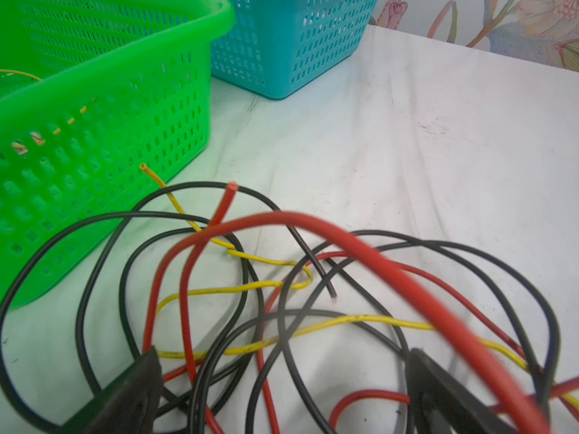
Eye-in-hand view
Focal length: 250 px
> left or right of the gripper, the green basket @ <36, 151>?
Left
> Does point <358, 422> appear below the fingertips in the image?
Yes
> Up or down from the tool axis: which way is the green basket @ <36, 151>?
Up
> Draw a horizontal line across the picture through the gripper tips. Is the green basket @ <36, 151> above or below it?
Above
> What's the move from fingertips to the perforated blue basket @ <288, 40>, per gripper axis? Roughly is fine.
4 mm right; 121 mm up; 212 mm forward
